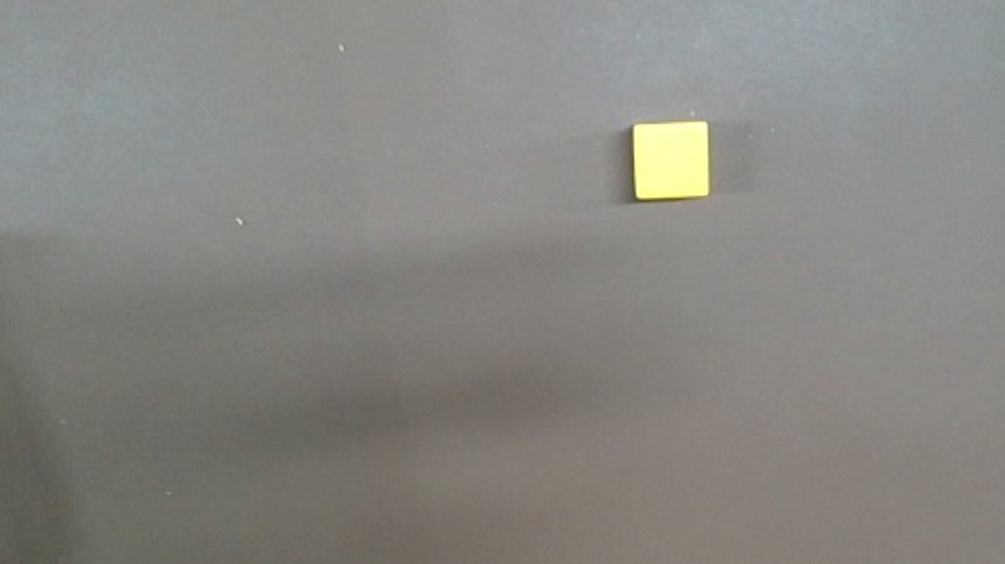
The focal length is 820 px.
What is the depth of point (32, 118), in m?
0.598
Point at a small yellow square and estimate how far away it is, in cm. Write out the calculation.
Position in the image: (673, 171)
Opposite edges: (671, 123), (671, 198)
Apparent size = 198 - 123 = 75 px
True size ≈ 5.3 cm
Depth = focal length * true size / apparent size = 820 * 5.3 / 75 = 57.9 cm
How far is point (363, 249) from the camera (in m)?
0.616
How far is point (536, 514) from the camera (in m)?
0.662
